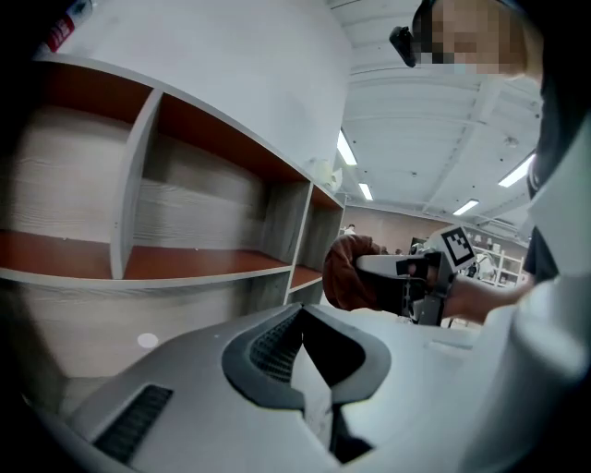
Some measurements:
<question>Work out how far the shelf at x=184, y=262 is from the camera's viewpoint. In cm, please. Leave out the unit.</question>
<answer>18.3</answer>
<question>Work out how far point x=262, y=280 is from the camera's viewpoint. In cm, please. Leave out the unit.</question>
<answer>38.3</answer>
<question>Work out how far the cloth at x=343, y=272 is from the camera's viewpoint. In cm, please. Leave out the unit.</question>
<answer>19.7</answer>
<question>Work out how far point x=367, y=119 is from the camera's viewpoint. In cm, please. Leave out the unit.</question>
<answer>162.8</answer>
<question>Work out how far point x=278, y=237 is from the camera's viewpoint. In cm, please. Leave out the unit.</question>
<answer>36.2</answer>
